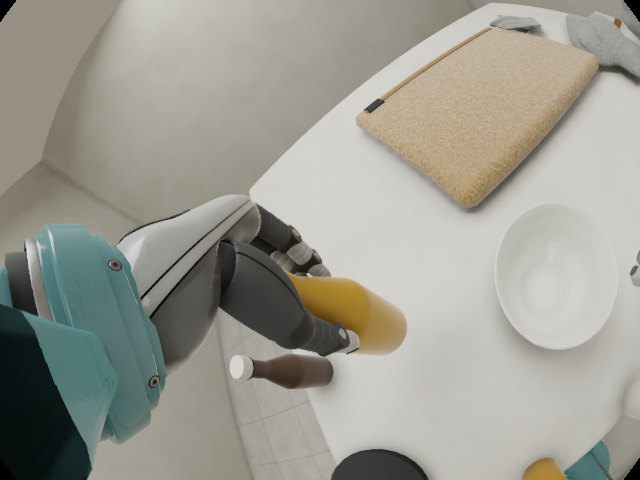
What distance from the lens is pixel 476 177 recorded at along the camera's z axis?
31.3 centimetres

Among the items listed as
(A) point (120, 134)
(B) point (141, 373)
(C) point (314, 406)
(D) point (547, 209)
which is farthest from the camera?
(A) point (120, 134)

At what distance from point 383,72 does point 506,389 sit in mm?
1048

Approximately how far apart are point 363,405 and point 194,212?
15.25 inches

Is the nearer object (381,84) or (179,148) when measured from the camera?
(381,84)

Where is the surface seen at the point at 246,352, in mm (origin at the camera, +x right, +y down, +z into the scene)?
(-555, 850, 1563)

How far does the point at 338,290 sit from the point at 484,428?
0.314 m

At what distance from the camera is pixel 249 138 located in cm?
180.9

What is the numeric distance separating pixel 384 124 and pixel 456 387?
1.848 ft

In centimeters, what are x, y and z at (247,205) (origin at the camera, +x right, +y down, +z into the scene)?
(-3.8, -1.8, 11.9)

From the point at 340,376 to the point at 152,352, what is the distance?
398 millimetres

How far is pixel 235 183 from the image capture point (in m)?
2.030

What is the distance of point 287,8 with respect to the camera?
115.5cm

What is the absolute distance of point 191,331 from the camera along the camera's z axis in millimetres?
58

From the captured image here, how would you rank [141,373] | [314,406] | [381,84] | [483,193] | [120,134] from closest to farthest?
1. [141,373]
2. [483,193]
3. [314,406]
4. [381,84]
5. [120,134]

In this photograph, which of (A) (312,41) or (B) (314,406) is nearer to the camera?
(B) (314,406)

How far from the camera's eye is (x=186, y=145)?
1.624m

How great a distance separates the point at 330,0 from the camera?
1178 mm

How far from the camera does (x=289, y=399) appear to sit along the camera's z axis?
3.832 ft

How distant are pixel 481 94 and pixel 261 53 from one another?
67.41 inches

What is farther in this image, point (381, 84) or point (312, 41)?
point (312, 41)

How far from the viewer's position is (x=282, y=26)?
49.44 inches

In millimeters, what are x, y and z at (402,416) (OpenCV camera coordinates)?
(127, 271, 271)
